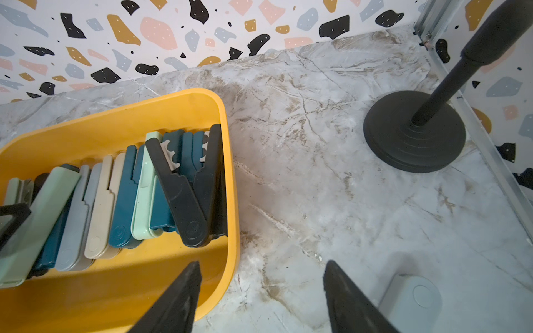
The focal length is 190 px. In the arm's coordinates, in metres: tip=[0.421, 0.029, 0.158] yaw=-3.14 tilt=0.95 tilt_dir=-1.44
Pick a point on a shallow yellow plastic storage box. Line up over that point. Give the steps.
Shallow yellow plastic storage box: at (98, 299)
Going straight down, the gripper lands at: (284, 270)
Gap right in the picture ≈ -0.236 m
Gap up in the picture ≈ -0.034 m
Picture right, in the arm's axes = (cos(yaw), sin(yaw)) = (cos(-3.14), sin(-3.14)) = (-1.000, -0.002)
Picture up, in the arm's axes = (-sin(yaw), cos(yaw)) = (0.002, -1.000)
Move = gap right × picture right + gap up × picture up = -0.236 × (-1.000, -0.002) + (-0.034) × (0.002, -1.000) = (0.236, 0.034) m
Target = tip + move = (0.421, 0.029) + (0.236, 0.034) = (0.657, 0.063) m
Length of the move = √(0.236² + 0.034²) = 0.238 m
Lined up to begin with (within 0.02 m)? 0.238 ≥ 0.02, so no
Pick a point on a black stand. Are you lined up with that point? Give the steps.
Black stand: at (413, 127)
Going straight down, the gripper lands at: (284, 270)
Gap right in the picture ≈ 0.173 m
Gap up in the picture ≈ 0.152 m
Picture right, in the arm's axes = (cos(yaw), sin(yaw)) = (cos(-3.14), sin(-3.14)) = (-1.000, -0.002)
Picture up, in the arm's axes = (-sin(yaw), cos(yaw)) = (0.002, -1.000)
Move = gap right × picture right + gap up × picture up = 0.173 × (-1.000, -0.002) + 0.152 × (0.002, -1.000) = (-0.173, -0.152) m
Target = tip + move = (0.421, 0.029) + (-0.173, -0.152) = (0.248, -0.123) m
Length of the move = √((-0.173)² + (-0.152)²) = 0.230 m
Lined up (within 0.02 m)? 0.230 ≥ 0.02, so no
